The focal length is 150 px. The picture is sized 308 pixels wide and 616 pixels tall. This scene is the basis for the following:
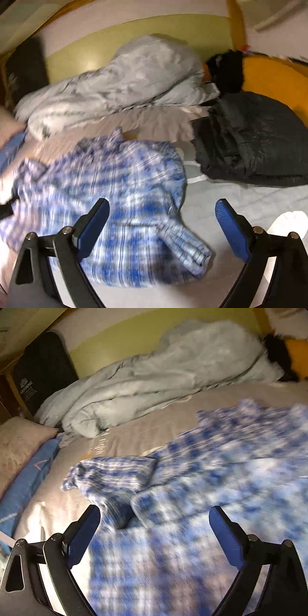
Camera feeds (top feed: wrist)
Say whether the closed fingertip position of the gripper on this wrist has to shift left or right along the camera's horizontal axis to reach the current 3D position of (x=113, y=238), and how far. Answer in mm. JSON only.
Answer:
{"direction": "left", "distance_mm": 79}

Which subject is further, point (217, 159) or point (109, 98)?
point (109, 98)

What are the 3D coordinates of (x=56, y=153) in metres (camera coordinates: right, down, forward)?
(-0.422, -0.008, 0.526)

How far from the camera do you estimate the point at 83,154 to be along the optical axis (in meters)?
0.44

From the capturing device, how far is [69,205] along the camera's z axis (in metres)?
0.27

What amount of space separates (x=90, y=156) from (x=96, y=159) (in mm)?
36

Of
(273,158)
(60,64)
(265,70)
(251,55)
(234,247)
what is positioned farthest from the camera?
(60,64)

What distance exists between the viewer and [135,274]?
0.459 feet

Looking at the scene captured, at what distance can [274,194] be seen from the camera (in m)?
0.19

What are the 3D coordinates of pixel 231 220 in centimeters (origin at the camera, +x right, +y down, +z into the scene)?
(5.0, 4.4, 7.8)

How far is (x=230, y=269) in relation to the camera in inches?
5.12

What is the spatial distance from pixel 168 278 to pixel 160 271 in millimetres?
15

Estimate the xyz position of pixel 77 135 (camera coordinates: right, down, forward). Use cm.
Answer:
(-35.0, -8.9, 59.8)

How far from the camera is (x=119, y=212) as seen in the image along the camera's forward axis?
24.3 centimetres

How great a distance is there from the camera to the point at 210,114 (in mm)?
295

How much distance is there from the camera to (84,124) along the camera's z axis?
65.7cm

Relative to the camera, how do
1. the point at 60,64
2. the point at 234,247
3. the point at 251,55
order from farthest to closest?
the point at 60,64 > the point at 251,55 > the point at 234,247

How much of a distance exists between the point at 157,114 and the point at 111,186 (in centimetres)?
37.1

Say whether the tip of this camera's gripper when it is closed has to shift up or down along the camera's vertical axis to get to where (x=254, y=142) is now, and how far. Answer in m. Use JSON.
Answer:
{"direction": "up", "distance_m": 0.061}

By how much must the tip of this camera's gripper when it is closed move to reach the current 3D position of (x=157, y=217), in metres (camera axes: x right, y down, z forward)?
(-0.003, 0.058, 0.087)

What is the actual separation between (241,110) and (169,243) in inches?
9.77

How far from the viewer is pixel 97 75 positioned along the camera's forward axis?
651 mm

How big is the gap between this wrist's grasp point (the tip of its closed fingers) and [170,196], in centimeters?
12.0

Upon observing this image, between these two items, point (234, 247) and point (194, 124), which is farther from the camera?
point (194, 124)

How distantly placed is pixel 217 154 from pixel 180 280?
0.21 metres

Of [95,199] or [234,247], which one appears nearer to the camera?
[234,247]

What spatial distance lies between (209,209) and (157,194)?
0.10m
